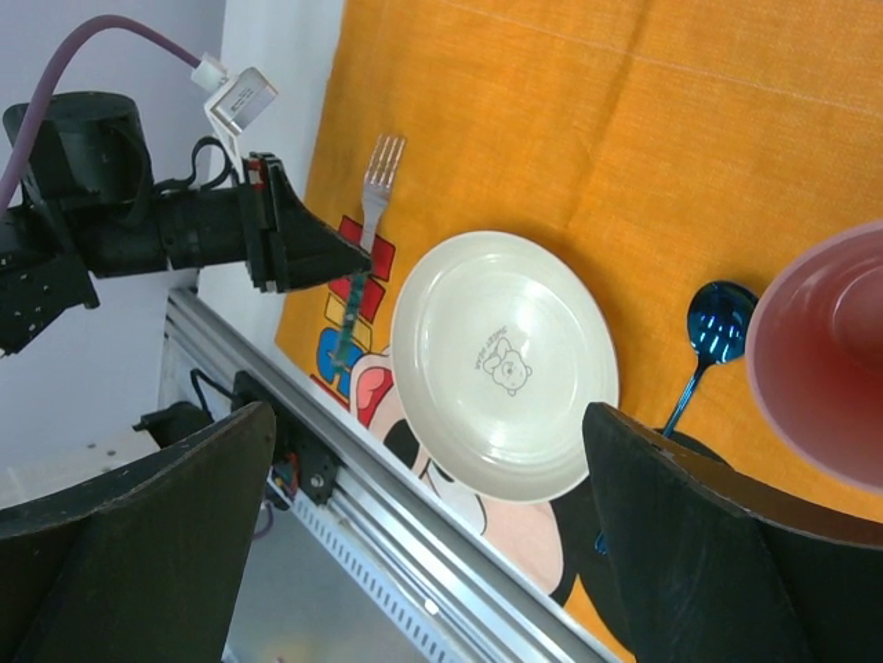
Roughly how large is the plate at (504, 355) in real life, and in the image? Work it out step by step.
Actual span: about 19.6 cm
Edges: (465, 233), (544, 499)
Span in pixels = sqrt((544 - 465)^2 + (499 - 233)^2) = 277 px
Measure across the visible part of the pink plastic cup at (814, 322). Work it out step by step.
Actual span: about 7.2 cm
Edges: (814, 247), (814, 463)
Span in pixels = 463 - 247 = 216 px
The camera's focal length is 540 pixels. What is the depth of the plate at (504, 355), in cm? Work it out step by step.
Distance from the camera = focal length * actual span / span in pixels = 540 * 19.6 / 277 = 38.2 cm
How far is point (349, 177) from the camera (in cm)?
49.0
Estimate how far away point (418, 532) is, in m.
0.51
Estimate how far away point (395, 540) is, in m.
0.53
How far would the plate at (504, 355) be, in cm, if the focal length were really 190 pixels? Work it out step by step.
Distance from the camera = focal length * actual span / span in pixels = 190 * 19.6 / 277 = 13.4 cm
